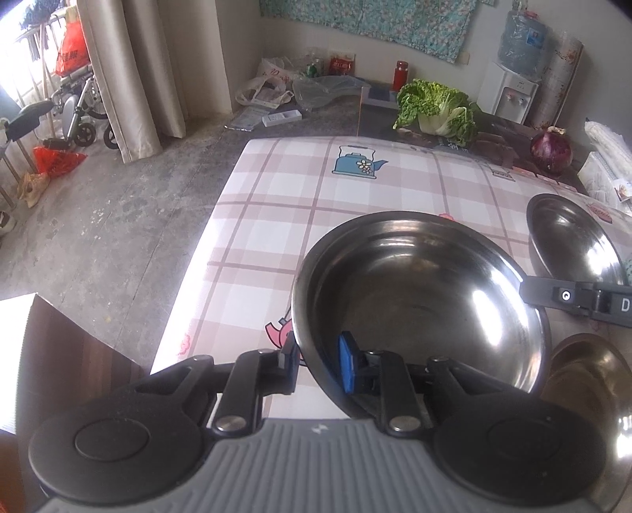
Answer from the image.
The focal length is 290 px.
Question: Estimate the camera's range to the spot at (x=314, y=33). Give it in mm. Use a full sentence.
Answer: In camera coordinates, the spot at (x=314, y=33) has a depth of 1383 mm.

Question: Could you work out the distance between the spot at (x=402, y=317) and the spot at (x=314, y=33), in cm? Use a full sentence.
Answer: Measured in 3D, the distance from the spot at (x=402, y=317) to the spot at (x=314, y=33) is 190.4 cm.

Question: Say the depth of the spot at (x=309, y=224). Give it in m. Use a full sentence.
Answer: Relative to the camera, the spot at (x=309, y=224) sits at a depth of 0.290 m.

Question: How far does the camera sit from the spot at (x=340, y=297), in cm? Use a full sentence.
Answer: From the viewpoint of this photo, the spot at (x=340, y=297) is 18.8 cm away.

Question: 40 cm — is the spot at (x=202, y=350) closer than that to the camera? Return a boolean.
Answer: True

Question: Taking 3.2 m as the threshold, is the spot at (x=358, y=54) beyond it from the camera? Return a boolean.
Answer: False

